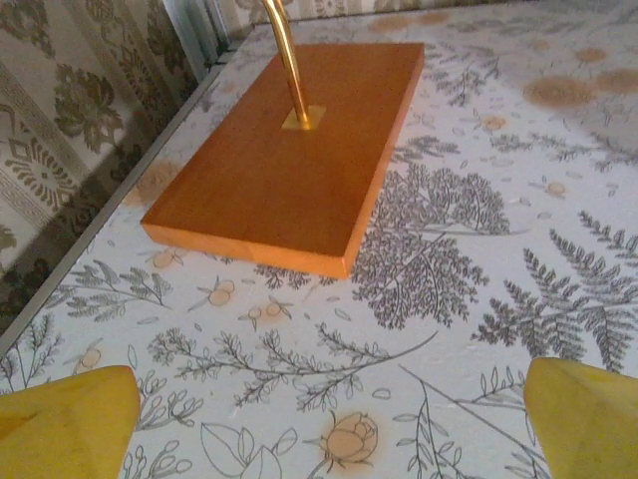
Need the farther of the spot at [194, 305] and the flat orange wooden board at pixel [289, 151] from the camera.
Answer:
The flat orange wooden board at pixel [289, 151] is deeper.
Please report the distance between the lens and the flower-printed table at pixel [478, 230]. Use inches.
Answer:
7.6 in or so.
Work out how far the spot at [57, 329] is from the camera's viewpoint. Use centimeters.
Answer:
I'd say 19.8 cm.
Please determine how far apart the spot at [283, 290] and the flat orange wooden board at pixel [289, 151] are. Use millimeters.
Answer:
~89 mm
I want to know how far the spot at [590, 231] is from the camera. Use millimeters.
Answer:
Roughly 180 mm from the viewpoint.
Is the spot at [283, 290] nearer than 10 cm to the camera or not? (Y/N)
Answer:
N
